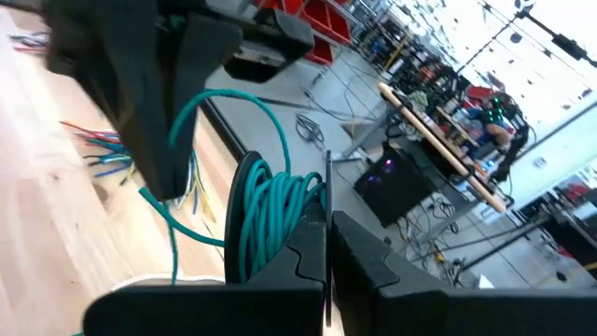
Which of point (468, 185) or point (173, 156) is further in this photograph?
point (468, 185)

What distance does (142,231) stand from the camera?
1.075 feet

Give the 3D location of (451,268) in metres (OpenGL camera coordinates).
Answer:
(1.320, -0.860, -2.622)

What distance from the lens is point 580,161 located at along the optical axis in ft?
11.20

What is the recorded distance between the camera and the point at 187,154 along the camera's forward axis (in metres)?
0.13

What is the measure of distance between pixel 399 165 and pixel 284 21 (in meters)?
2.34

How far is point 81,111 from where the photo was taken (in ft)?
1.26

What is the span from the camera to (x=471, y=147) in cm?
224.4

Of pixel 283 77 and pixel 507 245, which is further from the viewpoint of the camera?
pixel 283 77

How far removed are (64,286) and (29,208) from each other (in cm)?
8.3

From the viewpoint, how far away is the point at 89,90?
0.14 metres

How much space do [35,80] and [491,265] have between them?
3.76m

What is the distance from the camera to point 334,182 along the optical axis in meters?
2.44

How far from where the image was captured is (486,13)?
4068mm

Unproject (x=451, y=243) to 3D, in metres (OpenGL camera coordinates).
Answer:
(1.424, -0.686, -2.814)

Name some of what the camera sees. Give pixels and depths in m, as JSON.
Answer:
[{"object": "small coil", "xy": [266, 215], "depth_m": 0.112}]

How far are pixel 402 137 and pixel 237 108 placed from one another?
4.475ft

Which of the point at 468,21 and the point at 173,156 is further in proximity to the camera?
the point at 468,21
